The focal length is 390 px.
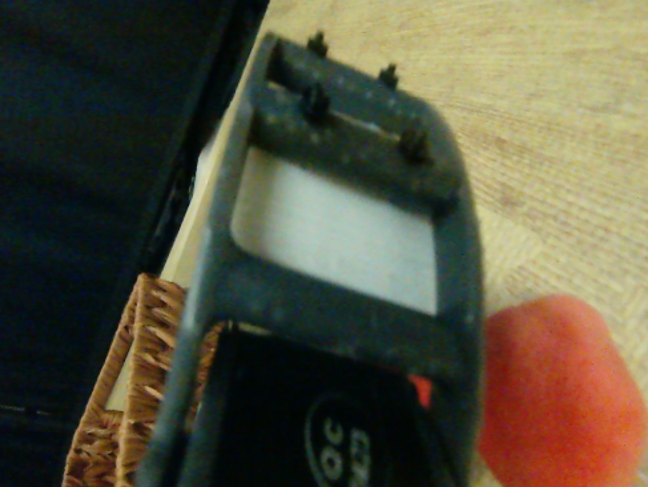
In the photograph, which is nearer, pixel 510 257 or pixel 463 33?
pixel 510 257

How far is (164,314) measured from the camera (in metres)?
0.285

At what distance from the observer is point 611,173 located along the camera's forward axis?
12.2cm

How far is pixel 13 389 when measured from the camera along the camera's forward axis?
1.811ft

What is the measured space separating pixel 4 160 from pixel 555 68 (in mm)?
631

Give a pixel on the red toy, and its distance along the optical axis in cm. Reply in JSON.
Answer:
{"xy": [564, 413], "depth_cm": 11.9}

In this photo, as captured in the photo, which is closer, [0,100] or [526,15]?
[526,15]

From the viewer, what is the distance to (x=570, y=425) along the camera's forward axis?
0.117 m

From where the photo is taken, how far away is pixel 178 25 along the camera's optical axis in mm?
518

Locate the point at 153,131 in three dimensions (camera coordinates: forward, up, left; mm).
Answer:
(549, 179, 278)

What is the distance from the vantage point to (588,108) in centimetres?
13.1

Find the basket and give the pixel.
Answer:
(131, 433)

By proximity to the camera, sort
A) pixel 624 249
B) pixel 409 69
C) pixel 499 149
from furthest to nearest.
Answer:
pixel 409 69 > pixel 499 149 > pixel 624 249

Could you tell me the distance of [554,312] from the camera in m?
0.127

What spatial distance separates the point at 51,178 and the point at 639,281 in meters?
0.635

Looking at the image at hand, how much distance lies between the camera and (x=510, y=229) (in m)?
0.144

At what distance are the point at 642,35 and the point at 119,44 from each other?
59.9 cm

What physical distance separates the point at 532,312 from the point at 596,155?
56mm

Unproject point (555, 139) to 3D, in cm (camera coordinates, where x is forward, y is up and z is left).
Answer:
(13.8, 3.8, -8.4)
